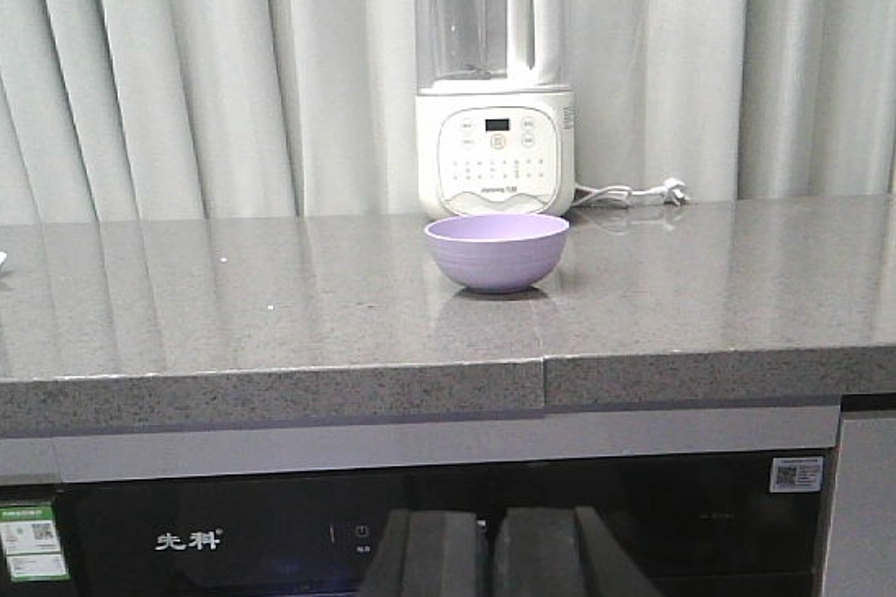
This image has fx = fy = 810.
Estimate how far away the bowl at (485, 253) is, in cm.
73.0
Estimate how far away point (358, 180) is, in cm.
117.7
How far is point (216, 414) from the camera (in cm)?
59.3
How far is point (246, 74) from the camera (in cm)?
111.9
